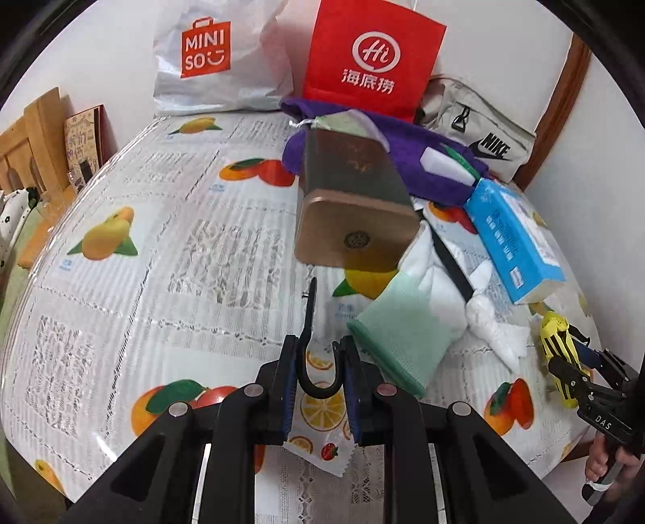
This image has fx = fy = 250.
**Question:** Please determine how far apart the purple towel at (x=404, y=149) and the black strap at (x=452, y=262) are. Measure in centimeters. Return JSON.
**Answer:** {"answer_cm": 26.2}

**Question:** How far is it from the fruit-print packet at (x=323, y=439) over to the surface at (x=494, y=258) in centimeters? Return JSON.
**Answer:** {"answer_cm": 27.2}

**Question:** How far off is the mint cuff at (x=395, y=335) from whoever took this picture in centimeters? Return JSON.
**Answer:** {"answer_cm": 15.0}

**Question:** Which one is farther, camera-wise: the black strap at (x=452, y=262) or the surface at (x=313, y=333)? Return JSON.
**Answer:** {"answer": "black strap at (x=452, y=262)"}

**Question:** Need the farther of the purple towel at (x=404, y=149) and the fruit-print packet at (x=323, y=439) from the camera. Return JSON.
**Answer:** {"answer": "purple towel"}

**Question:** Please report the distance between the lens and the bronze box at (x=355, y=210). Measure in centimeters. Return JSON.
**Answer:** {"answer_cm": 14.7}

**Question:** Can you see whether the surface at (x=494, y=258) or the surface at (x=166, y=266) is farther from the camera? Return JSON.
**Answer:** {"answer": "surface at (x=494, y=258)"}

